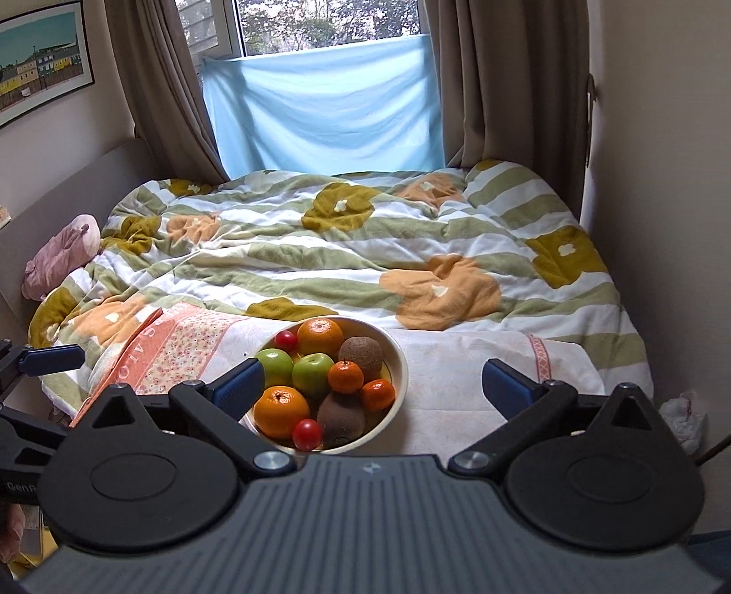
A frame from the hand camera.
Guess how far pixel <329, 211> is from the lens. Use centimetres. 109.3 cm
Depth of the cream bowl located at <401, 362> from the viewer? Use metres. 0.381 m
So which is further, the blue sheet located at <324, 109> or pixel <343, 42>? the blue sheet located at <324, 109>
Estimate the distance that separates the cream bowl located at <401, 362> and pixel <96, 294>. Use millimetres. 1073 mm
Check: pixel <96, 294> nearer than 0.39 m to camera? no
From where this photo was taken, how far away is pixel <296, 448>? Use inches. 12.4 in
